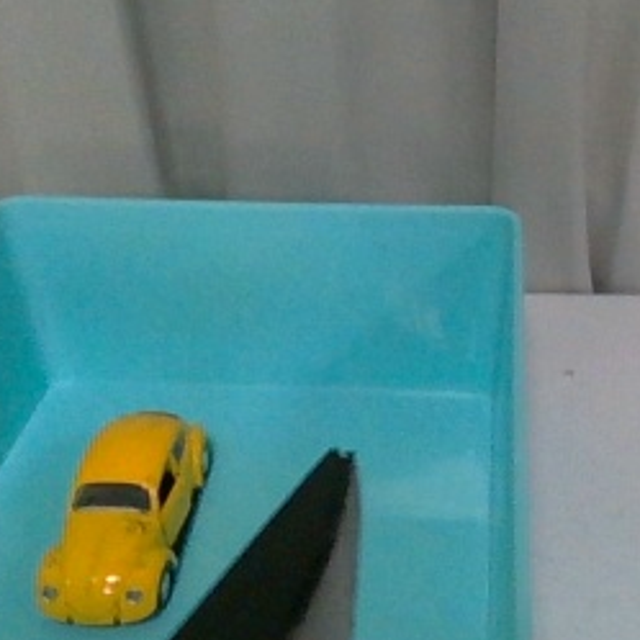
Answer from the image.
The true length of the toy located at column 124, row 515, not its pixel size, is 0.089 m.
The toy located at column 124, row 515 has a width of 0.044 m.
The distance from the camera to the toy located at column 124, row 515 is 0.393 m.
